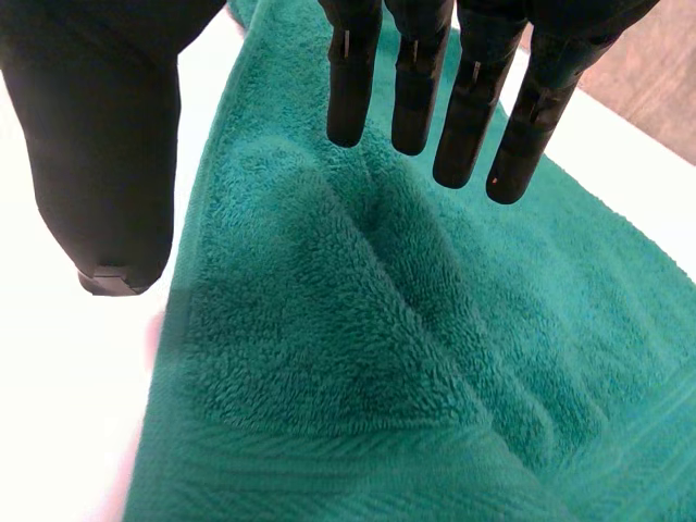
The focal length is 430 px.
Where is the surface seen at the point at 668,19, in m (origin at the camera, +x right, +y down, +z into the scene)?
(0.465, -0.342, 0.610)

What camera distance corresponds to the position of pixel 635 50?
645mm

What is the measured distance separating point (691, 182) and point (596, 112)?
15.9 cm

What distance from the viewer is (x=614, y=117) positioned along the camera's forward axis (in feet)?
2.132

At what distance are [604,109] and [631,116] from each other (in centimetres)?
4.4

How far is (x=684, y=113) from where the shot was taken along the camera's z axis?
2.019 ft

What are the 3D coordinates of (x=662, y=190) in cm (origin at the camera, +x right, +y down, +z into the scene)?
(33.6, -7.0, 44.8)

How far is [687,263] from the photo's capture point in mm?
331

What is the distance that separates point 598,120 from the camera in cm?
58.4

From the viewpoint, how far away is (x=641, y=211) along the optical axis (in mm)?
374

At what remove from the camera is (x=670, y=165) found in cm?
55.7

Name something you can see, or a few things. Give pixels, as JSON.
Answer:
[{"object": "towel", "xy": [359, 360]}]

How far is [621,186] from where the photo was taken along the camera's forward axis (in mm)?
402
